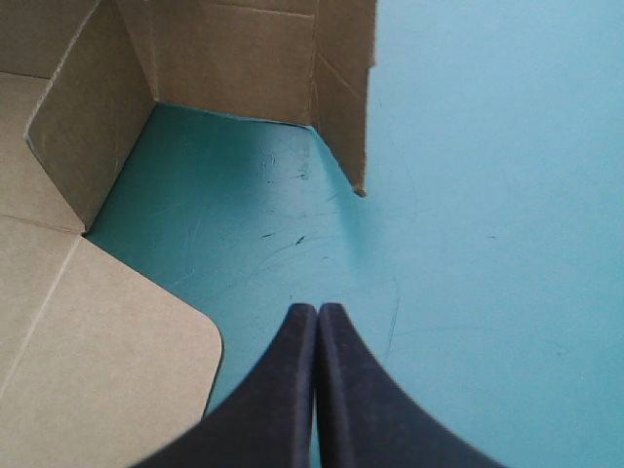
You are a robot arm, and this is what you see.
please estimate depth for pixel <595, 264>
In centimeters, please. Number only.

25.0

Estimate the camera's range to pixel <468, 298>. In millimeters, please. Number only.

244

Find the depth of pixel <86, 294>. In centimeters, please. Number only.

24.9

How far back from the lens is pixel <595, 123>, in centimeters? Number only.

29.0

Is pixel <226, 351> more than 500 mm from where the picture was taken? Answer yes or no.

No.

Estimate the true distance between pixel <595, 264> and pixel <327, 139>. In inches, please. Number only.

6.2

